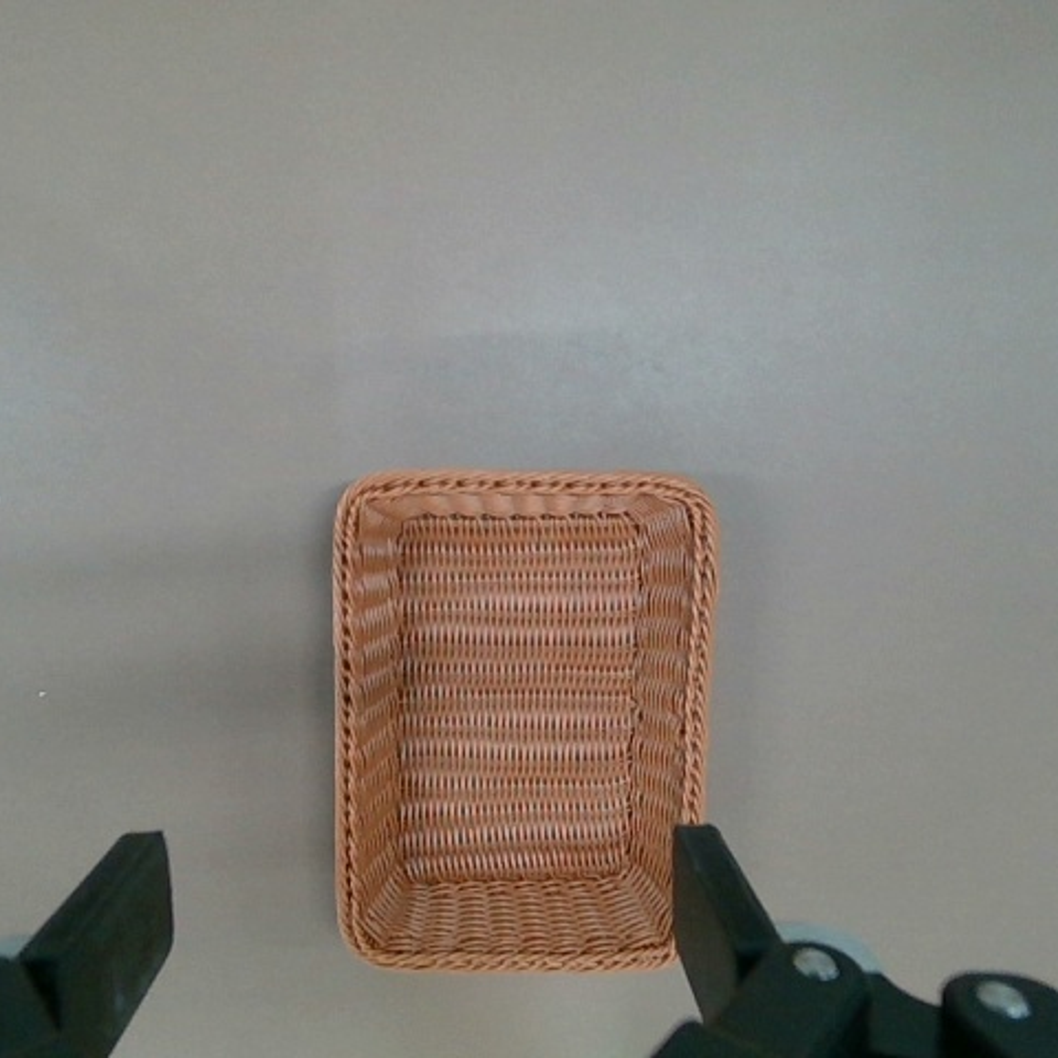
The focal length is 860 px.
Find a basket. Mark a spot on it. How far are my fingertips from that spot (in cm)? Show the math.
Where the fingertips would meet: at (423, 843), depth ~ 16.4 cm
Basket: at (525, 616), depth ~ 60.5 cm
Forward = object depth - fingertip depth = 60.5 - 16.4 = 44.1 cm
Right of the fingertips ~ 4.3 cm
Down from the fingertips ~ -0.1 cm
Total distance = sqrt(forward**2 + right**2 + down**2) = sqrt(44.1**2 + 4.3**2 + (-0.1)**2) = 44.3 cm
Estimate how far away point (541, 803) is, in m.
0.623
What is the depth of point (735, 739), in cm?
61.8
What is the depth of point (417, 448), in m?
0.593
